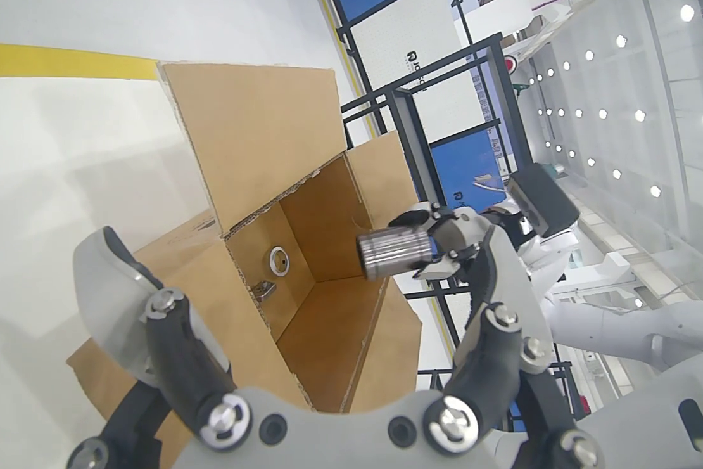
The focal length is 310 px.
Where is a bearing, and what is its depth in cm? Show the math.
Location: (390, 255)
Endpoints: (359, 258), (433, 241)
Apparent size = √((433 − 359)² + (258 − 241)²) = 76 px
True size ≈ 8.2 cm
Distance = focal length × true size ÷ apparent size = 310 × 8.2 ÷ 76 = 33.4 cm
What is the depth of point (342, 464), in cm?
5.3
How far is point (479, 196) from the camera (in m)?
2.953
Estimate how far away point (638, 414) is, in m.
0.352
